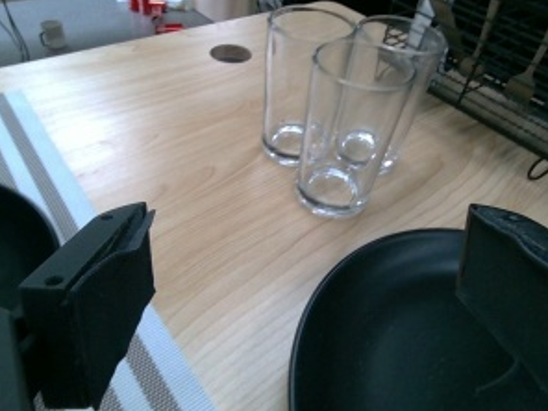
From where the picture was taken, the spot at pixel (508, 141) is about 39.9 centimeters away.
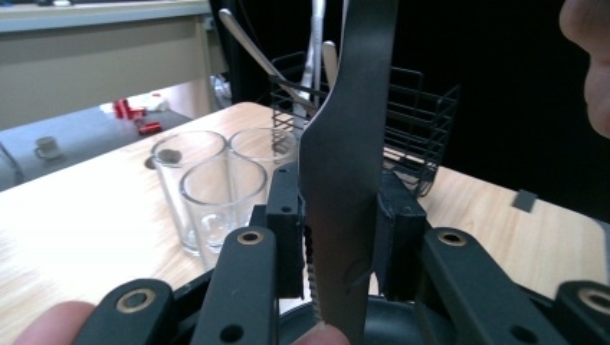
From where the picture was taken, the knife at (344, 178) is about 8.5 centimeters away.
